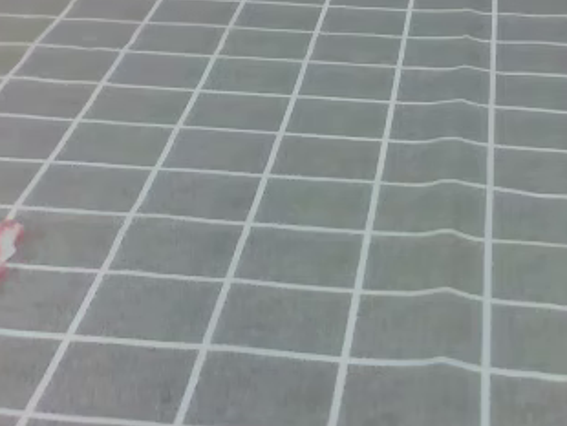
Q1. How far off is the spot at pixel x=467, y=330 from whoever took this picture in mm? Answer in a sentence.
A1. The camera sees the spot at pixel x=467, y=330 at a depth of 367 mm.

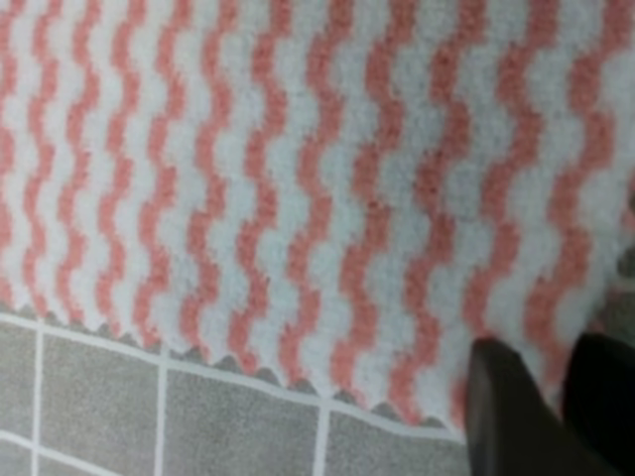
Q2. How far off is the spot at pixel x=240, y=242 from whoever took this picture in mm? Answer in a sentence.
A2. The camera sees the spot at pixel x=240, y=242 at a depth of 152 mm.

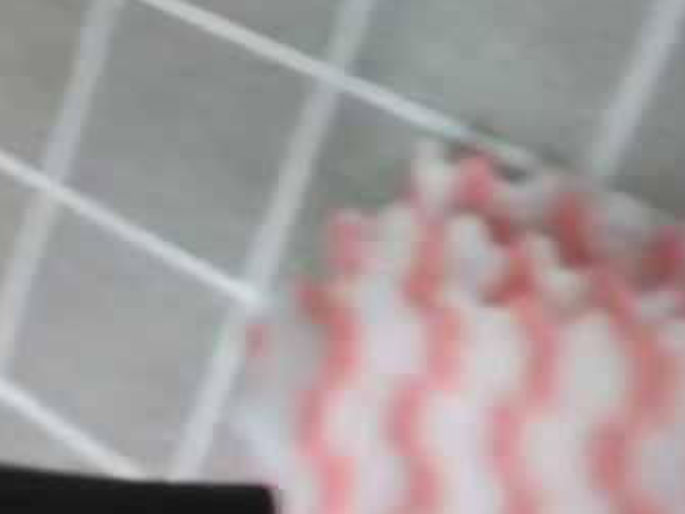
Q3. How far off is the spot at pixel x=302, y=310 from whoever took this picture in mm? Answer in a sentence.
A3. The camera sees the spot at pixel x=302, y=310 at a depth of 196 mm.

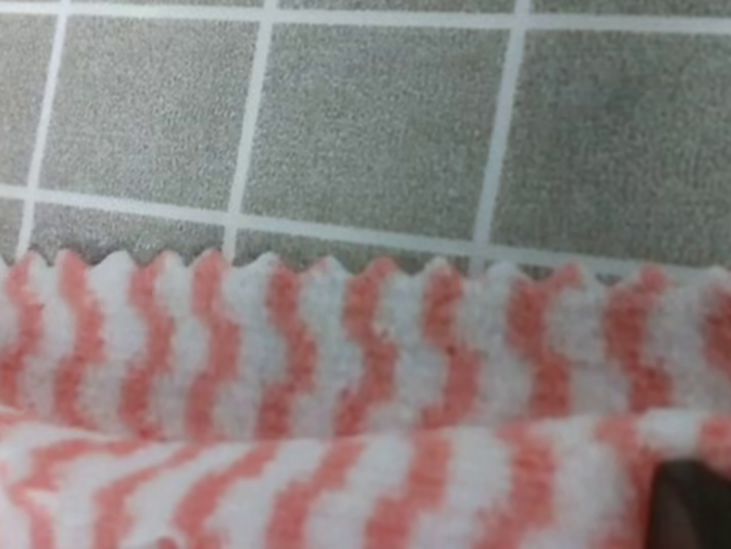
Q4. How far off is the spot at pixel x=589, y=388 from whoever took this picture in mm? Answer in a sentence.
A4. The camera sees the spot at pixel x=589, y=388 at a depth of 143 mm.

